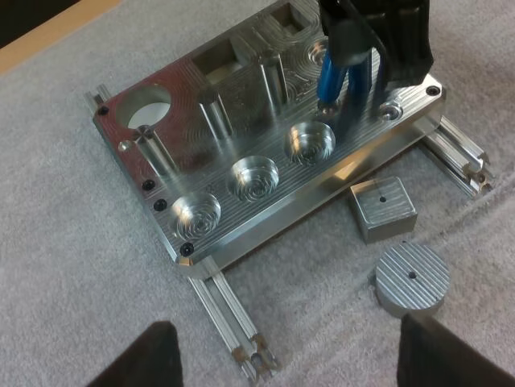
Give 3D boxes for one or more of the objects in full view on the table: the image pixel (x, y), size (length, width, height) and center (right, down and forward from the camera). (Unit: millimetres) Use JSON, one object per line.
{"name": "aluminum extrusion rail", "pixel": [249, 348], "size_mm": [86, 25, 24], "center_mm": [-17, 97, 365]}
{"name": "square metal block", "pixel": [384, 210], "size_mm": [42, 41, 30], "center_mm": [97, 15, 384]}

